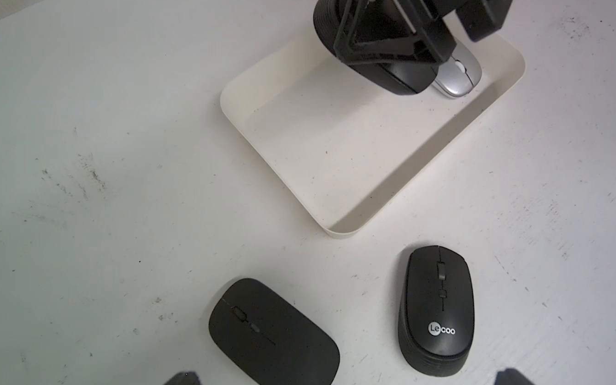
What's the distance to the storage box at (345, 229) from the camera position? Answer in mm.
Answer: 290
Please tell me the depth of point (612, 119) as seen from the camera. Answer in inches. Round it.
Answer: 12
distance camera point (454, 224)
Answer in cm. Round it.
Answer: 28
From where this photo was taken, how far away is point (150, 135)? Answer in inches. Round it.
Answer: 14
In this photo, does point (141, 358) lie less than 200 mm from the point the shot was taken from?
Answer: No.
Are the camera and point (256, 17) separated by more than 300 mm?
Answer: Yes.
